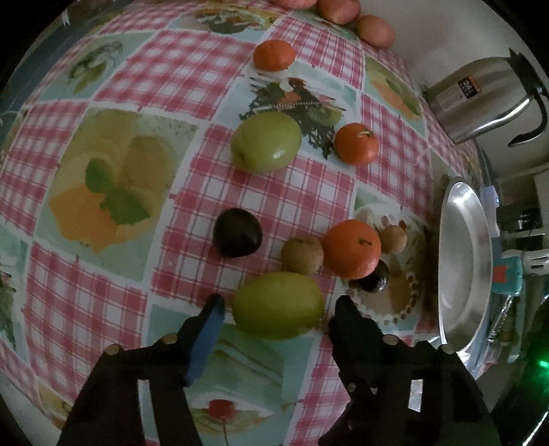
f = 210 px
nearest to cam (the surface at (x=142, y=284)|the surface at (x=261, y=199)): surface at (x=142, y=284)
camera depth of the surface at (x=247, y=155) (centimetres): 11
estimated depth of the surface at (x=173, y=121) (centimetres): 12
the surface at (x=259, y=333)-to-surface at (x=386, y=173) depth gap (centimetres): 7
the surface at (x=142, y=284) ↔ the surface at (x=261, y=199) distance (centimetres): 9
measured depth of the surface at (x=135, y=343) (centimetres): 10
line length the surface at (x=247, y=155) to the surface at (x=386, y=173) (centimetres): 14
